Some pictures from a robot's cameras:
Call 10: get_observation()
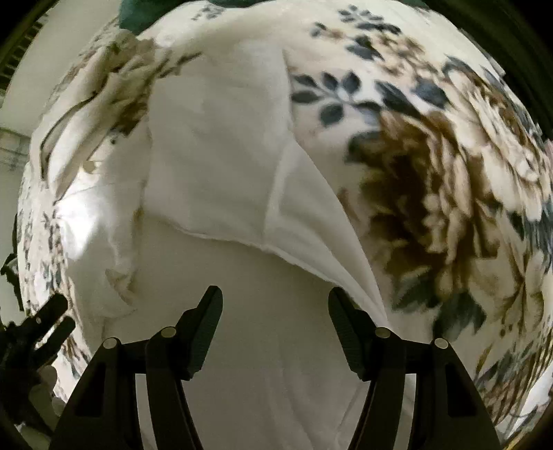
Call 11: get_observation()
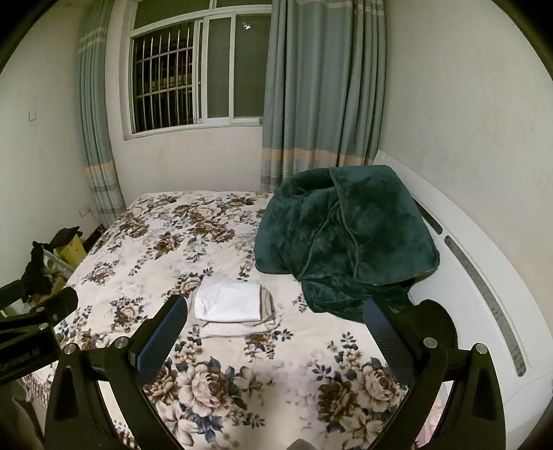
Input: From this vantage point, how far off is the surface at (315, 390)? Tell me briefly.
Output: Maybe 64.0 cm.
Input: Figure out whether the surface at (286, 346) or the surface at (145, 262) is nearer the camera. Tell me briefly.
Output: The surface at (286, 346) is nearer the lens.
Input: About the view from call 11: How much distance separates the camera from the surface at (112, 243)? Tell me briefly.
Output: Looks like 117.7 cm.
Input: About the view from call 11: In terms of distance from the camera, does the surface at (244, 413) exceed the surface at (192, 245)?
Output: no
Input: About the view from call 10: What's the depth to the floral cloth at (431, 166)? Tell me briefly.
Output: Estimated at 31.4 cm.
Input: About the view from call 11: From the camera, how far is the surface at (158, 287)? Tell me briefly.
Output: The surface at (158, 287) sits about 95.7 cm away.
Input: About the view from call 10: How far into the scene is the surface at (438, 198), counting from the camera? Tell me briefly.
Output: Its depth is about 31.2 cm.
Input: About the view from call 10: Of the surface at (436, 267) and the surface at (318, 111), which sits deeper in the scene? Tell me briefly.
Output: Farther: the surface at (318, 111)
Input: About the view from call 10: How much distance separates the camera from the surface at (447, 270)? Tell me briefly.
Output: Looks like 29.9 cm.
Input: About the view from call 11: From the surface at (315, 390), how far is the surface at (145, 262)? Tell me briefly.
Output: That's roughly 108.9 cm.
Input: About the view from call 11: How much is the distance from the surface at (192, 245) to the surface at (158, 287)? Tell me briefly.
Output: Somewhere around 35.0 cm.
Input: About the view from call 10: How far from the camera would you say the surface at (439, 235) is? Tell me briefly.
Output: Estimated at 31.0 cm.
